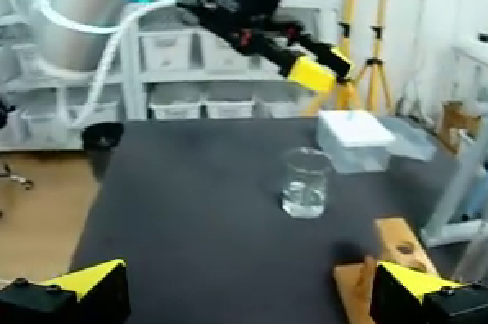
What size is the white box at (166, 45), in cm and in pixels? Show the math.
True size ≈ 26.4 cm
Edges: (166, 23), (166, 71)
Size in pixels = 71 − 23 = 48 px
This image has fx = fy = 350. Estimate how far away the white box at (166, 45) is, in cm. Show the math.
Depth = focal length × true size / size in pixels = 350 × 26.4 / 48 = 192.5 cm
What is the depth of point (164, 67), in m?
1.842
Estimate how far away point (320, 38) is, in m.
2.256
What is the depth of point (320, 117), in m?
0.651
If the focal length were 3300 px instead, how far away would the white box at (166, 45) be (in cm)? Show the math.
Depth = focal length × true size / size in pixels = 3300 × 26.4 / 48 = 1815.0 cm
